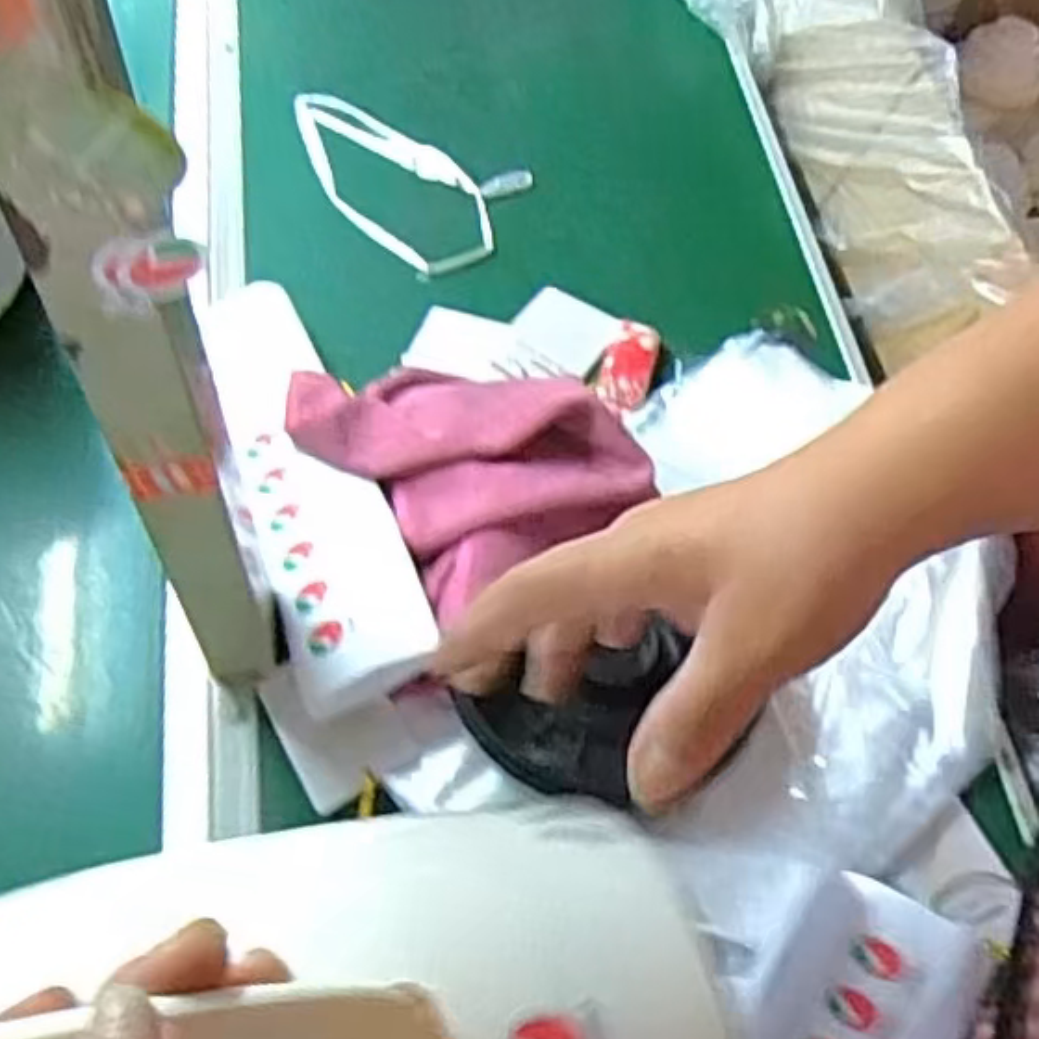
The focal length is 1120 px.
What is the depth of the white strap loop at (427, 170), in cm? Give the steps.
Edges: (294, 100), (529, 190)
Physical size ≈ 15.2 cm
Apparent size = √((529 - 294)² + (190 - 100)²) = 252 px
Depth = focal length × physical size / apparent size = 1120 × 15.2 / 252 = 67.6 cm
